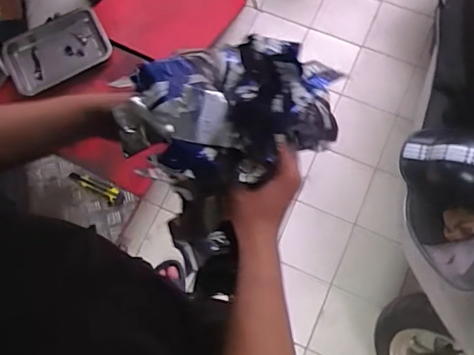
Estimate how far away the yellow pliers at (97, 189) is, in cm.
140.3
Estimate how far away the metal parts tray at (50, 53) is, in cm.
155.6
